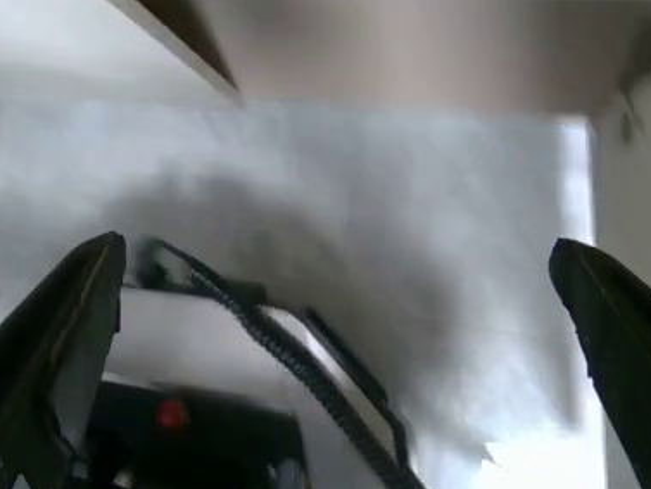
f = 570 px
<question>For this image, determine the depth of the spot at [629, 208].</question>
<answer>Estimated at 48.5cm.</answer>
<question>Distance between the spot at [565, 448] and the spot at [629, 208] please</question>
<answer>It's about 35.6cm.</answer>
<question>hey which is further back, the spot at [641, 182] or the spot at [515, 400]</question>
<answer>That would be the spot at [515, 400].</answer>
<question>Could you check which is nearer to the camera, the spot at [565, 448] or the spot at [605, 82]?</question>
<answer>Should be the spot at [605, 82].</answer>
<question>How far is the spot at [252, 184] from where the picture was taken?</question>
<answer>It's roughly 76.9cm from the lens.</answer>
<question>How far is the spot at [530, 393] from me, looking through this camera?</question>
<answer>The spot at [530, 393] sits about 70.5cm away.</answer>
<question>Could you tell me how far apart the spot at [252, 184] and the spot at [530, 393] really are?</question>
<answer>I get 45.0cm.</answer>
